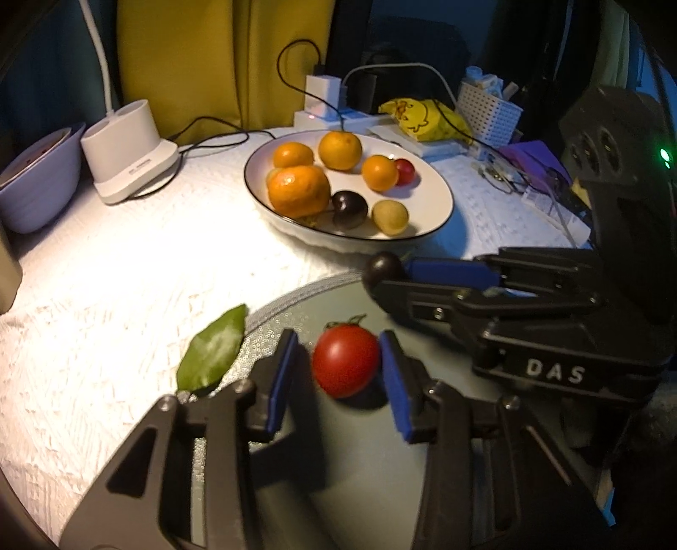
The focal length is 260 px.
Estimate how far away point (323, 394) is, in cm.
11.6
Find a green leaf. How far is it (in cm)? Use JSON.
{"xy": [213, 353], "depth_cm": 11.8}
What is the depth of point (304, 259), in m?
0.173
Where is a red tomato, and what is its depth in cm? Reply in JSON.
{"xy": [345, 362], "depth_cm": 10.2}
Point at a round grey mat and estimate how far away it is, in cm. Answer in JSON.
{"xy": [364, 449], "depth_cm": 10.0}
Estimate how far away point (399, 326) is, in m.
0.145
